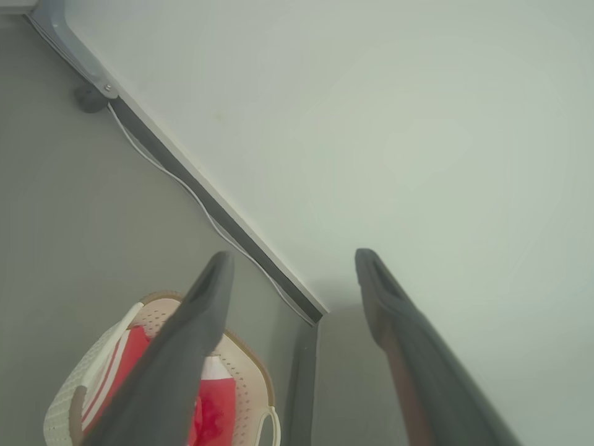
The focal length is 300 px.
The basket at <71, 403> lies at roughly 11.3 inches from the camera.
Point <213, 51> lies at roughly 25.3 inches from the camera.
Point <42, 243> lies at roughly 19.0 inches from the camera.
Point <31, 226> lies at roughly 18.9 inches from the camera.
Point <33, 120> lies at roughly 22.3 inches from the camera.
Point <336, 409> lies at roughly 24.2 inches from the camera.
